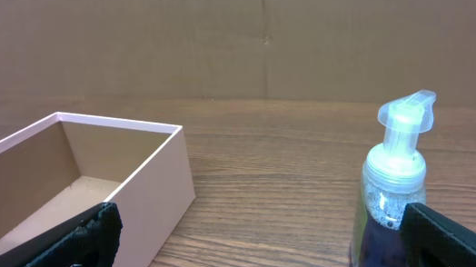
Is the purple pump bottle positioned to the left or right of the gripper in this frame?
Right
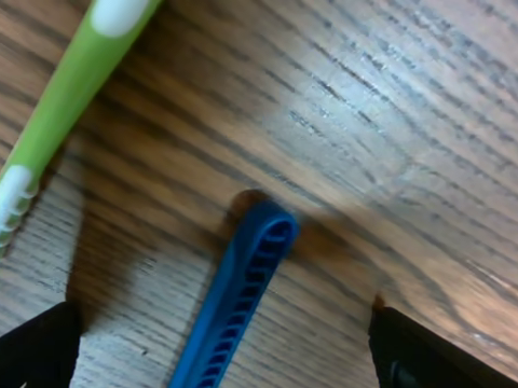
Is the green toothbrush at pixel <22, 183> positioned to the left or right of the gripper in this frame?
Left
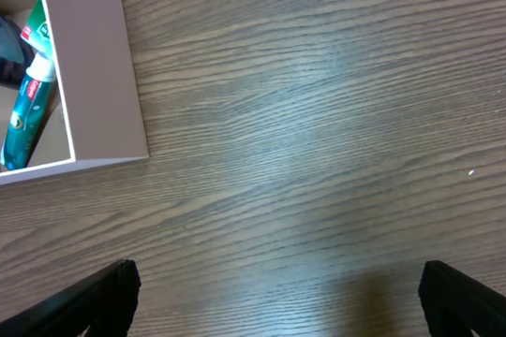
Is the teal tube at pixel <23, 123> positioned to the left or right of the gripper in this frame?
Left
